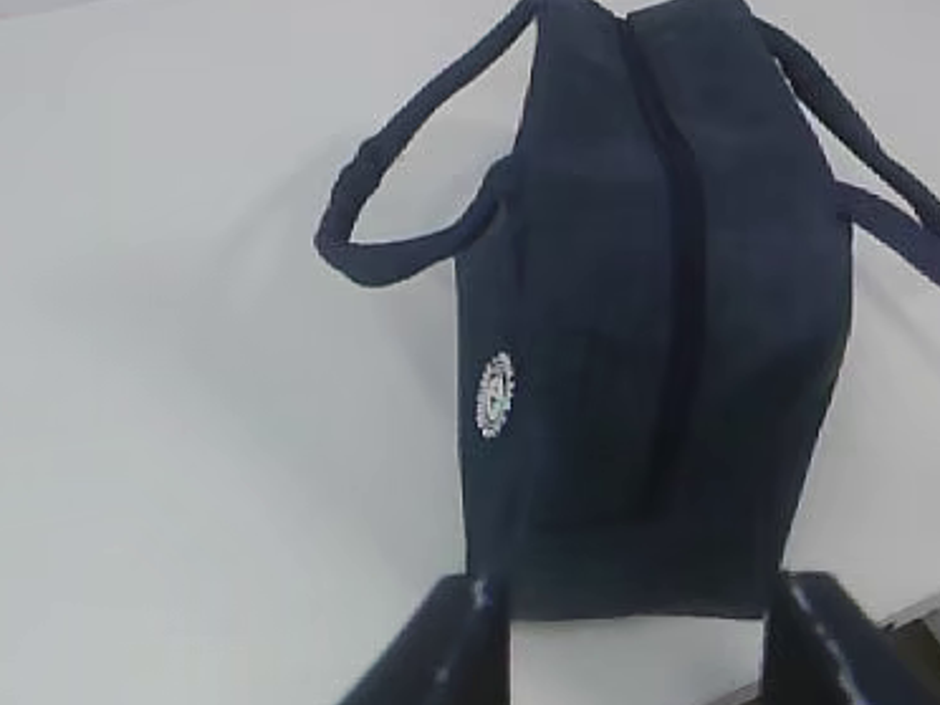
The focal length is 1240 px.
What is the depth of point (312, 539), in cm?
52.7
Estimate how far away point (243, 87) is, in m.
0.73
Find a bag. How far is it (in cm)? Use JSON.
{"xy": [650, 256], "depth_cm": 38.7}
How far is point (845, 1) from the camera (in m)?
0.85
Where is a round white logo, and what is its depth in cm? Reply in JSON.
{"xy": [494, 400], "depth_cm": 48.4}
